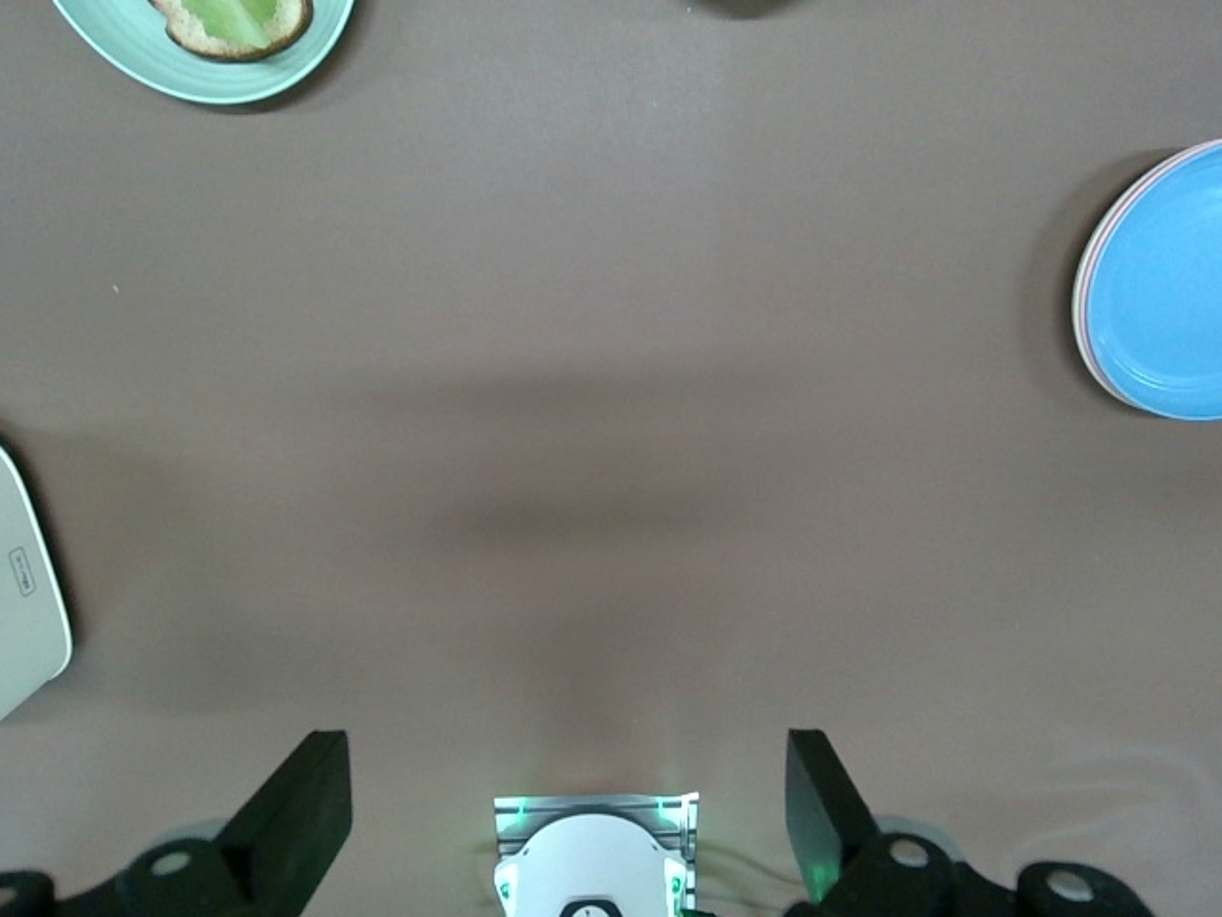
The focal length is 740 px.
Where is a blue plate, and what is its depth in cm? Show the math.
Pixel: (1169, 306)
Opposite edges: (1145, 172), (1145, 411)
Size in the image = 411 - 172 = 239 px
Real size ≈ 18.0 cm
Distance from the camera = focal length · real size / size in the image = 740 · 18.0 / 239 = 55.7 cm
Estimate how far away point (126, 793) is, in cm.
67.9
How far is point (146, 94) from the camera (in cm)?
48.8
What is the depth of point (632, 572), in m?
0.623
